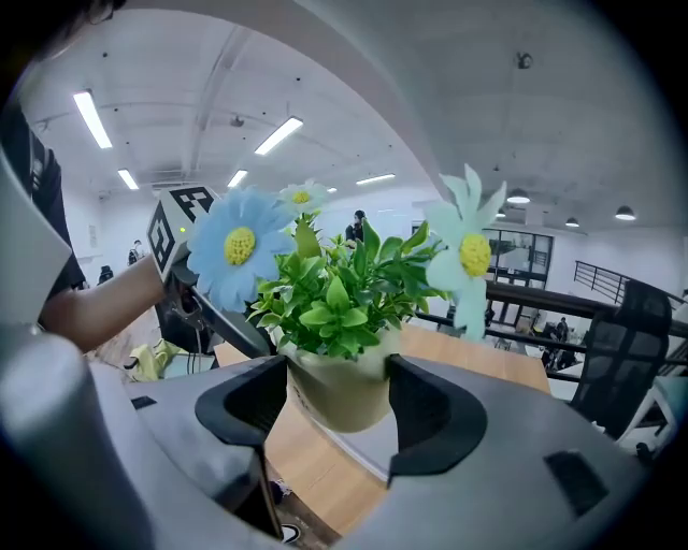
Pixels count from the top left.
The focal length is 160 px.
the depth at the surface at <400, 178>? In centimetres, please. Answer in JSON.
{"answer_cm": 471.9}
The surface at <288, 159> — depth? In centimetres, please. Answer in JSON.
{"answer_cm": 409.2}
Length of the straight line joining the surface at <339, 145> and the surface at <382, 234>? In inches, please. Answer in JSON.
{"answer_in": 121.0}
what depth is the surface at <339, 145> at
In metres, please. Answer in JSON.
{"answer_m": 3.565}
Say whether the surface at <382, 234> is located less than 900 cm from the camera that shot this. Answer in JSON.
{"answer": true}
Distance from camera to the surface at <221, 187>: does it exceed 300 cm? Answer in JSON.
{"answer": true}
